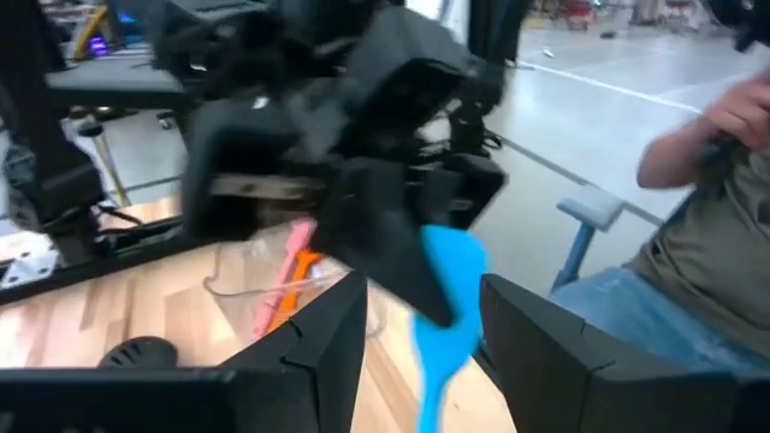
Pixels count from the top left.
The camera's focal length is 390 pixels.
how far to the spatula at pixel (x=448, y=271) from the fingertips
approximately 2.5 in
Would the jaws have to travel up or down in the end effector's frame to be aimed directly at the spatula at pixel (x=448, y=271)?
down
